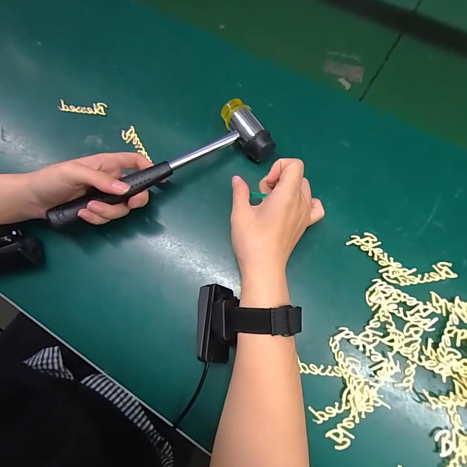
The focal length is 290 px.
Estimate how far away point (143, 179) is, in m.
0.31
